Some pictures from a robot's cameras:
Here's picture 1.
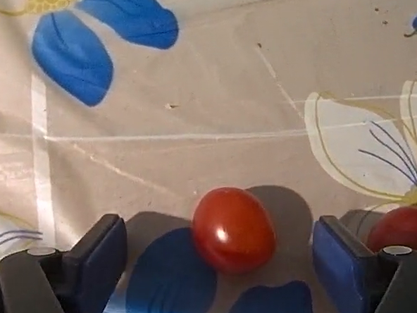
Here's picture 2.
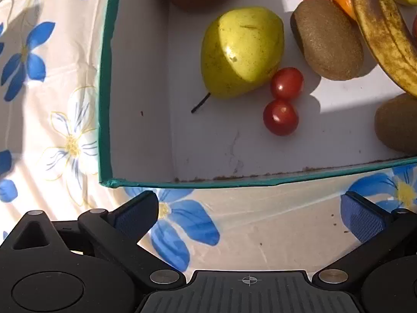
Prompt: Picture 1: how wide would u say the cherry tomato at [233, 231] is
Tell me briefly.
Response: 2.4 centimetres wide.

